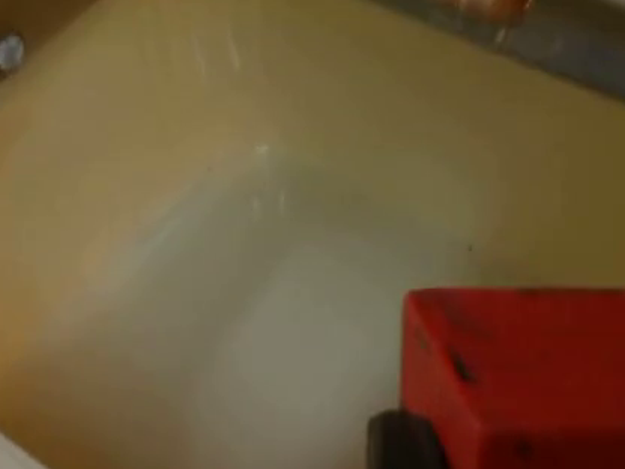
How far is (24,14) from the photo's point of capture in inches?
12.42

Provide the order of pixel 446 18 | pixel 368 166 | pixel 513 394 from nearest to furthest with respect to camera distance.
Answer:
1. pixel 513 394
2. pixel 446 18
3. pixel 368 166

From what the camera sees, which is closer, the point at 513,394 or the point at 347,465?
the point at 513,394

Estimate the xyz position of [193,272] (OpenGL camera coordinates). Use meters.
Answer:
(-0.057, -0.018, -0.433)

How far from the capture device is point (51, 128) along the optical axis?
1.173 feet

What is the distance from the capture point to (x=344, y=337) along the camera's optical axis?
41.4 cm

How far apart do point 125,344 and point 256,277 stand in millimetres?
69

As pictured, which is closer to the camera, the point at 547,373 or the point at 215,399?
the point at 547,373

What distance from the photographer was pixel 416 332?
4.87 inches

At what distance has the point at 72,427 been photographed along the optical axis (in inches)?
15.18

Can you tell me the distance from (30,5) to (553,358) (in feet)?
0.851

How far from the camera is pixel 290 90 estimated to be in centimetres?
43.9

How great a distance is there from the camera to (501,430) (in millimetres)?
93

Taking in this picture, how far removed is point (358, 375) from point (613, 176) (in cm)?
13.4

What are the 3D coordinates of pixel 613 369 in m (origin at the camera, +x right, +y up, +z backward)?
(0.034, -0.015, -0.106)

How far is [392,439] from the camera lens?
4.19 inches

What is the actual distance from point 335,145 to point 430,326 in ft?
1.102

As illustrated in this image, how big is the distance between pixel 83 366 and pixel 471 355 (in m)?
0.320

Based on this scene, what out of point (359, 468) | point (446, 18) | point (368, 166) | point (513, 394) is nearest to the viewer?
point (513, 394)

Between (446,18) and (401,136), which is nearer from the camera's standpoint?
(446,18)

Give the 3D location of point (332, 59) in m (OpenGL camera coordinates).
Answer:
(0.009, 0.078, -0.410)

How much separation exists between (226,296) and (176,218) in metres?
0.051

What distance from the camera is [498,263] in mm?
435
